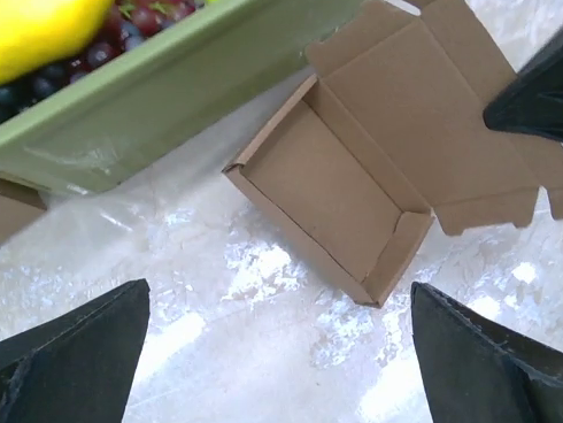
* **spatial distance the surface at 293,350 to the surface at 365,169:** 150mm
* **spatial distance the surface at 539,156 to the surface at 234,64:** 191mm
* **spatial distance the surface at 260,201 to the surface at 245,322:** 134mm
* **the surface at 234,64 z distance from camera:** 295mm
* **closer to viewer the surface at 539,156 vs the surface at 293,350:** the surface at 539,156
